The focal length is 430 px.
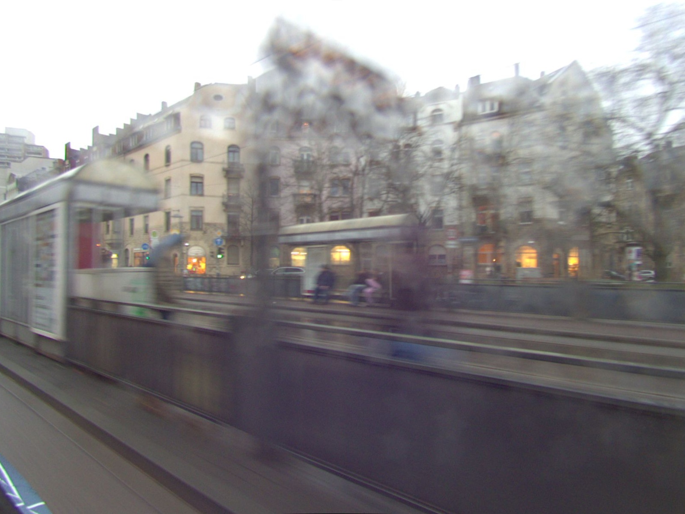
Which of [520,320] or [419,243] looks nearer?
[419,243]

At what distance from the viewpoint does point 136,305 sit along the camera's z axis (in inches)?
190

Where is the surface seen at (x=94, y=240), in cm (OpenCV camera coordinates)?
(-360, -23, 618)

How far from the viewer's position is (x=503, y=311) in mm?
11565

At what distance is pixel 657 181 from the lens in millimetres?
16562

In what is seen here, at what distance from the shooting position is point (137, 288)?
4.89 metres

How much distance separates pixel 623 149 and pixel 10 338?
24196 mm

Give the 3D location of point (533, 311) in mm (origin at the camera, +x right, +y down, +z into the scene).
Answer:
(4919, 1360, 11049)

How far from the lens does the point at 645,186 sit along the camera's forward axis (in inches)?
820

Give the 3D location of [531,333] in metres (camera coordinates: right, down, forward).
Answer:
(4.05, 1.60, 9.21)

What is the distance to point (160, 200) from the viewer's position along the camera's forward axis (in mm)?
6841

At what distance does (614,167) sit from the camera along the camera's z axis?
18915mm

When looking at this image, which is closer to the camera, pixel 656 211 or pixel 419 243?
pixel 419 243

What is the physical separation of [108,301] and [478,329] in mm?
7737

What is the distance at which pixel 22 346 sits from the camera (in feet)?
24.3

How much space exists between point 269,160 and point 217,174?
1735 inches

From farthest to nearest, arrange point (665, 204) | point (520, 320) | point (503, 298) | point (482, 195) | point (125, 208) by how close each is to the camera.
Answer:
point (482, 195)
point (665, 204)
point (503, 298)
point (520, 320)
point (125, 208)

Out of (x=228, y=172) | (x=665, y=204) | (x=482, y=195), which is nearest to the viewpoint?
(x=665, y=204)

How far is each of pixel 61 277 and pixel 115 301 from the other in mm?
1745

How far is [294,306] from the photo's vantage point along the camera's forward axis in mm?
14738

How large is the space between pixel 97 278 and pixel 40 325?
1.95m

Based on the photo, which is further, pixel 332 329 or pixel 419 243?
pixel 332 329

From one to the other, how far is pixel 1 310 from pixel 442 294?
9.14 metres
